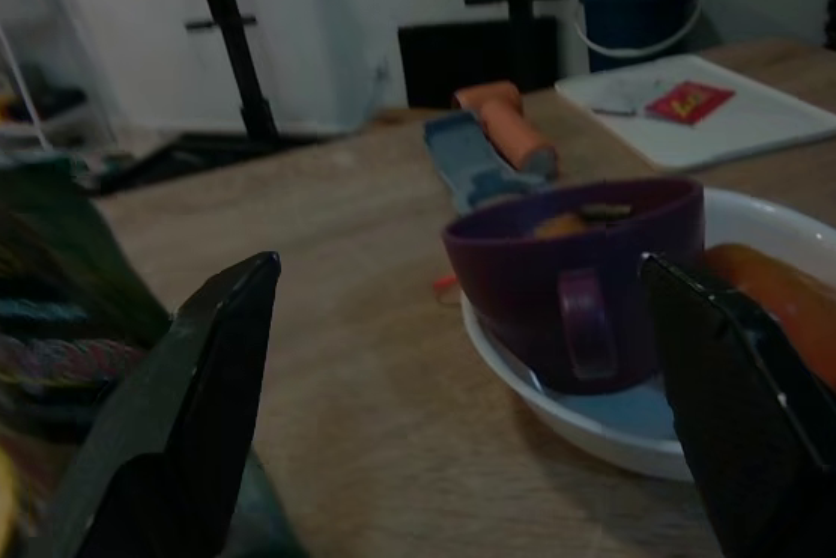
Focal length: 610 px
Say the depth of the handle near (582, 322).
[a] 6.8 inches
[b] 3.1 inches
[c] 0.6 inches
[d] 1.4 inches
a
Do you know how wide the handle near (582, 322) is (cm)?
1.3 centimetres
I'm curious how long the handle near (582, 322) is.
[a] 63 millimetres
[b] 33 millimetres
b
